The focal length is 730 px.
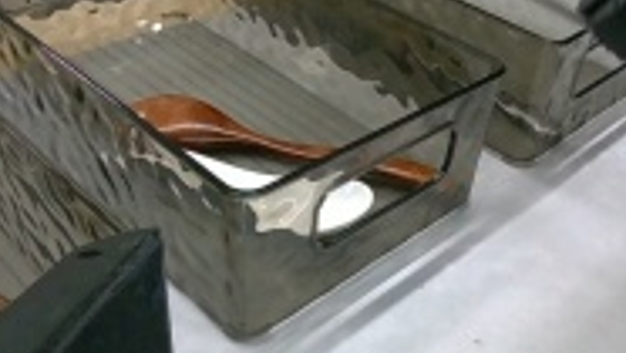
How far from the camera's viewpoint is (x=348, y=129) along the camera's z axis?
409mm

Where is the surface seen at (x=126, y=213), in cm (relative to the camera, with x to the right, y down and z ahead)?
(-7.8, 1.6, 31.7)

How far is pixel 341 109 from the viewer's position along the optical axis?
0.424m

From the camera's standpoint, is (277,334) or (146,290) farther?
(277,334)

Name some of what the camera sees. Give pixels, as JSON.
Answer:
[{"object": "ribbed clear plastic bins", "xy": [230, 99]}]

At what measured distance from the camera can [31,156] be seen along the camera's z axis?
26.1 cm

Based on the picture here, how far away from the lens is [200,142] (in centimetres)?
38.7

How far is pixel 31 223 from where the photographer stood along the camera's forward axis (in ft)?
0.951

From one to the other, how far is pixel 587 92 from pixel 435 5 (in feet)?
0.329

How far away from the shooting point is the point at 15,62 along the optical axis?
0.345 meters

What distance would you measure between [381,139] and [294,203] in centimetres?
4.3

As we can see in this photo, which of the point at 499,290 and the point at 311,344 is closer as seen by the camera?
the point at 311,344

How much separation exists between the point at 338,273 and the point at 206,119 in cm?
12.5

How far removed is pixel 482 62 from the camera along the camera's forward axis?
330mm

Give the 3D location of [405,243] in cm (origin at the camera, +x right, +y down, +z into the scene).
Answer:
(4.4, 3.2, 34.0)

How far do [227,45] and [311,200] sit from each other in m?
0.237

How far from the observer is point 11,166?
28.2 cm

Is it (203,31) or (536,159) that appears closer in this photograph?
(536,159)
